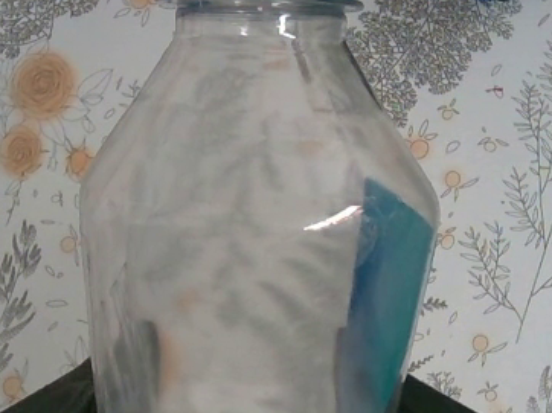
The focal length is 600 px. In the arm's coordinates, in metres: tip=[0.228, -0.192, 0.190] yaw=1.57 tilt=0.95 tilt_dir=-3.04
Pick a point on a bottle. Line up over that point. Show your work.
Bottle: at (258, 206)
Spot straight below the gripper: (246, 337)
Error right in the picture ≈ 0.013 m
Error up in the picture ≈ 0.021 m
Picture right, in the arm's axes = (cos(yaw), sin(yaw)) = (cos(1.57), sin(1.57)) = (0.001, 1.000)
Picture up, in the arm's axes = (-sin(yaw), cos(yaw)) = (-1.000, 0.001)
Move = error right × picture right + error up × picture up = 0.013 × (0.001, 1.000) + 0.021 × (-1.000, 0.001) = (-0.021, 0.013) m
Goal = tip + move = (0.228, -0.192) + (-0.021, 0.013) = (0.207, -0.179) m
Length of the move = √((-0.021)² + 0.013²) = 0.025 m
Lined up before the move (within 0.02 m)? 0.025 ≥ 0.02, so no
